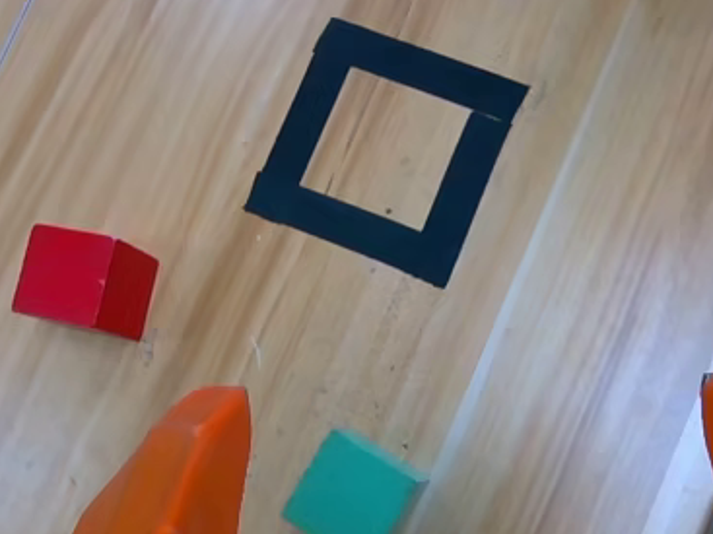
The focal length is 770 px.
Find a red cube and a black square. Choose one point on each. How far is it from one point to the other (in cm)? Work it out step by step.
Red cube: at (84, 280), depth ≈ 32.1 cm
Black square: at (424, 253), depth ≈ 34.6 cm
Difference across the image ≈ 14.4 cm
Depth difference = 34.6 - 32.1 = 2.5 cm
Straight-line distance = √(difference across the image² + depth difference²) = √(14.4² + 2.5²) = 14.6 cm
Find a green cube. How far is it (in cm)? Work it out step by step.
Pixel: (356, 490)
Edges: (309, 466), (394, 524)
Size in the image = √((394 - 309)² + (524 - 466)²) = 103 px
Physical size ≈ 4.0 cm
Distance from the camera = focal length · physical size / size in the image = 770 · 4.0 / 103 = 29.9 cm
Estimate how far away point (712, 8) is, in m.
0.343
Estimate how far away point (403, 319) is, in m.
0.344
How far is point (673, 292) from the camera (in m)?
0.330
